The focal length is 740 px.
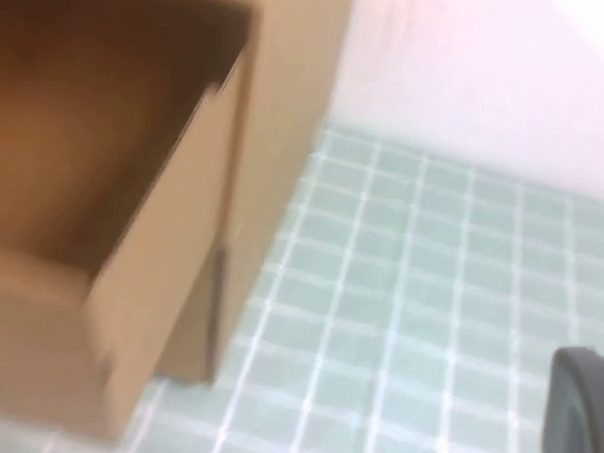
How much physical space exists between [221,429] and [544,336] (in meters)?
0.266

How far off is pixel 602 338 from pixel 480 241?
0.419 feet

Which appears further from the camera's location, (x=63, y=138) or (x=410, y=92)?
(x=410, y=92)

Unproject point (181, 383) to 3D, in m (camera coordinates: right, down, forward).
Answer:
(-0.080, 0.105, 0.491)

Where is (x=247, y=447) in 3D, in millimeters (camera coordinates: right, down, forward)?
(-34, 140, 464)

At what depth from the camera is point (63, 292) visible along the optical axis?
213mm

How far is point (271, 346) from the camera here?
52.5 cm

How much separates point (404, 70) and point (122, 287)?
0.493m

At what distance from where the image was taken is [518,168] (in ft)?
2.356

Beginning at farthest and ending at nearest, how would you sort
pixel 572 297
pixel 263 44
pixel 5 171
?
pixel 572 297 > pixel 5 171 > pixel 263 44

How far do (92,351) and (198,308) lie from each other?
18.7 cm

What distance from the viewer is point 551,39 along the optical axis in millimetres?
624

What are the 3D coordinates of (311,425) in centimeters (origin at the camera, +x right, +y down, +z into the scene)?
(0.6, 13.1, 48.3)

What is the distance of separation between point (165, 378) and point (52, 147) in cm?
16.4

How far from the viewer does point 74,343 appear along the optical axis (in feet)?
0.769

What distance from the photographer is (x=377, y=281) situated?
1.932ft

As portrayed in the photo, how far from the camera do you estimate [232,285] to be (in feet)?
1.437

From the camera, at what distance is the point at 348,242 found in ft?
2.023

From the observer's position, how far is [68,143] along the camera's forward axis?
0.467m

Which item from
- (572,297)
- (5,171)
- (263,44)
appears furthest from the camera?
(572,297)

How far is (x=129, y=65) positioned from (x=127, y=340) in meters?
0.266

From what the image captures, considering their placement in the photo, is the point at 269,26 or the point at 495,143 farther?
the point at 495,143

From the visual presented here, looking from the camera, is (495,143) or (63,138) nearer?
(63,138)
